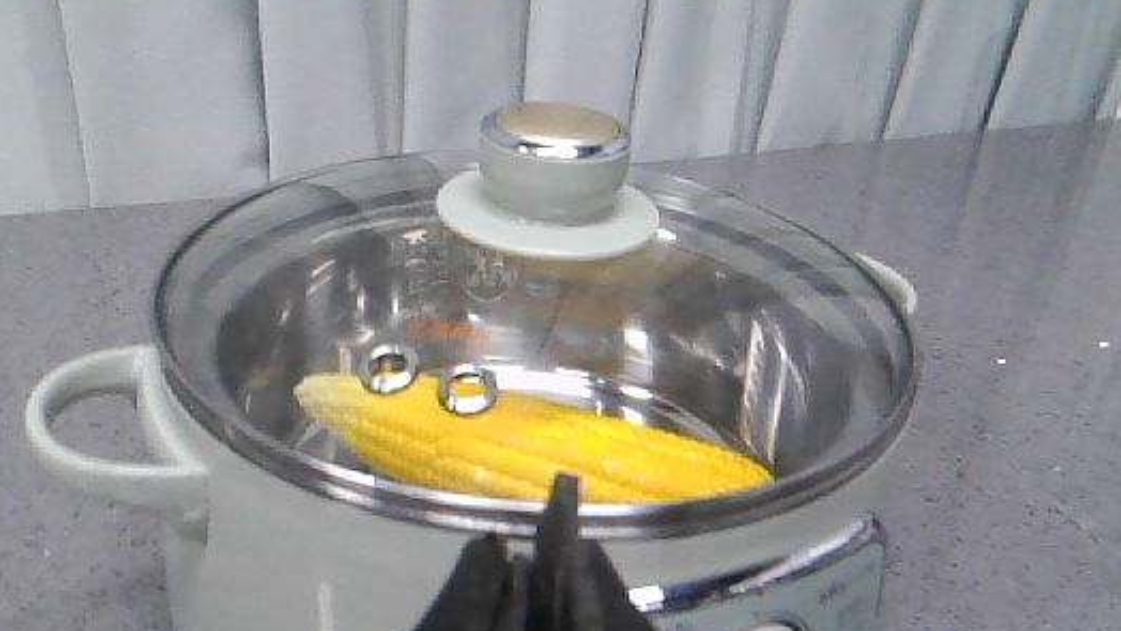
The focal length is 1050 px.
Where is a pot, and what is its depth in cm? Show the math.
Position in the image: (289, 593)
Edge pixels: (28, 436), (906, 425)
Span in the image = sqrt((906 - 28)^2 + (436 - 425)^2) = 878 px
Real span ≈ 24.0 cm
Distance from the camera = focal length * real span / span in the image = 1050 * 24.0 / 878 = 28.7 cm
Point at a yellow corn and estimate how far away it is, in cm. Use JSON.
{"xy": [525, 450], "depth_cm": 34.2}
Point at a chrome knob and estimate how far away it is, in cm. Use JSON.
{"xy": [555, 148], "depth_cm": 29.6}
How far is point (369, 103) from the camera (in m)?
0.743
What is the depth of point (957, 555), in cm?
45.6
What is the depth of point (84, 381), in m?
0.313
